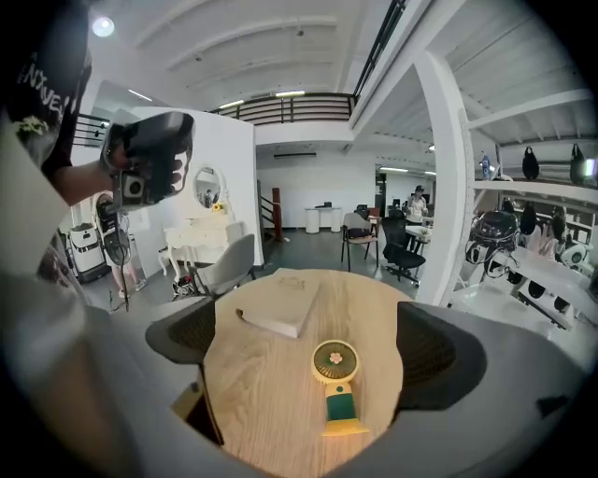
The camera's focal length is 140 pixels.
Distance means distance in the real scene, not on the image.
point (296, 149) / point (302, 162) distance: 43 cm
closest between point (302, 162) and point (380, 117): point (380, 117)
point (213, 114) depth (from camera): 148 cm
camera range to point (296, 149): 383 cm
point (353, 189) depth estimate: 409 cm
